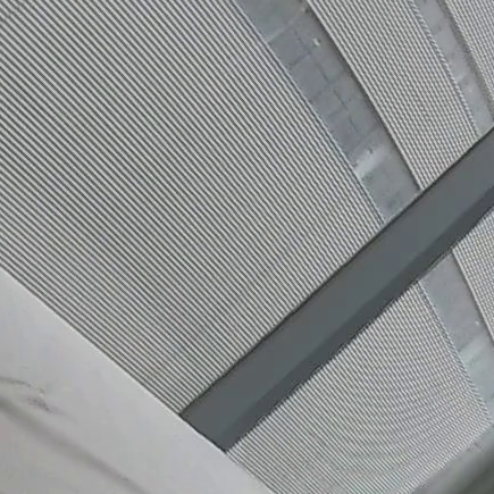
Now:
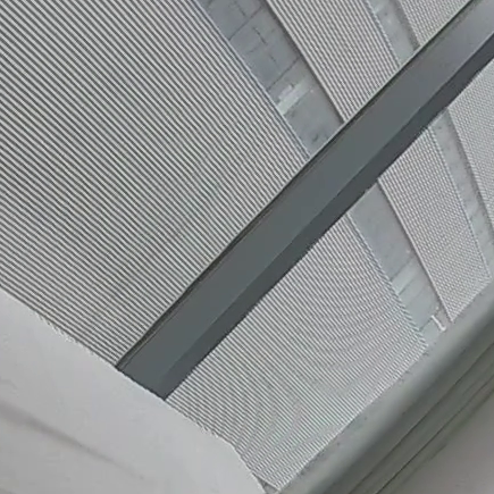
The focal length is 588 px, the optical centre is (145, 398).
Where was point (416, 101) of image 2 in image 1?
out of view
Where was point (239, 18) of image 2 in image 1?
[322, 77]
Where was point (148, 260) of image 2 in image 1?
[217, 314]
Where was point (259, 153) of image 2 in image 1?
[335, 214]
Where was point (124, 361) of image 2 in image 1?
[185, 411]
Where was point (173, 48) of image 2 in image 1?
[255, 103]
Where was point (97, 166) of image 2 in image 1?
[173, 215]
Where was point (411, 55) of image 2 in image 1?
[491, 124]
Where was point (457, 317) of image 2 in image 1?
out of view
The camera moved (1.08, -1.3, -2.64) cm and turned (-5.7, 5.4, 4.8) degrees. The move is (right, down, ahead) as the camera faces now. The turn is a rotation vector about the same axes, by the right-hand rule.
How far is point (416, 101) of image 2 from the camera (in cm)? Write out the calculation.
In image 1: out of view, so can't triangulate
Depth by eye ≈ 134.6 cm
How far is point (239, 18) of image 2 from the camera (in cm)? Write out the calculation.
In image 1: (322, 77)
Lens distortion: too large to triangulate
Depth by eye ≈ 117.3 cm
